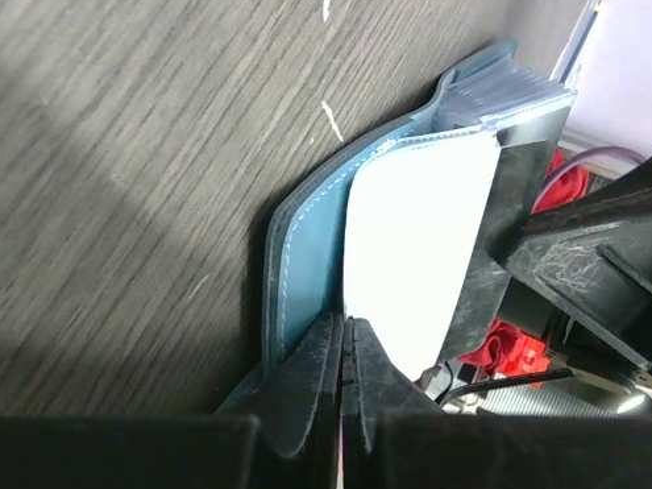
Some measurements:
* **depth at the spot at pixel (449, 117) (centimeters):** 14.9
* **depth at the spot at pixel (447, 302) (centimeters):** 18.3
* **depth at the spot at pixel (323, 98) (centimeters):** 10.4
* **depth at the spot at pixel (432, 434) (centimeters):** 3.3
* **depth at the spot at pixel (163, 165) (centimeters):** 7.2
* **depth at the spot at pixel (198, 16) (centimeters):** 6.7
